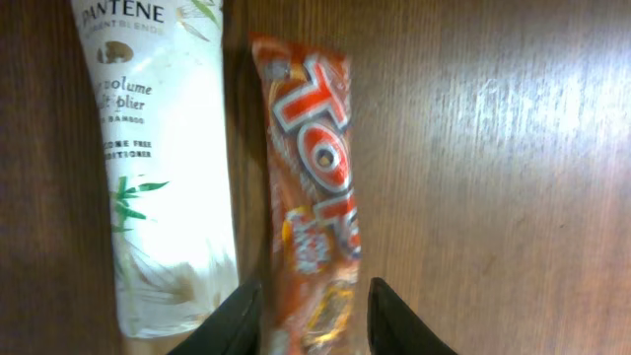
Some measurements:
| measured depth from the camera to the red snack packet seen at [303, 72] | 135 mm |
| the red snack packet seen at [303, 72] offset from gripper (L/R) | 4 mm left |
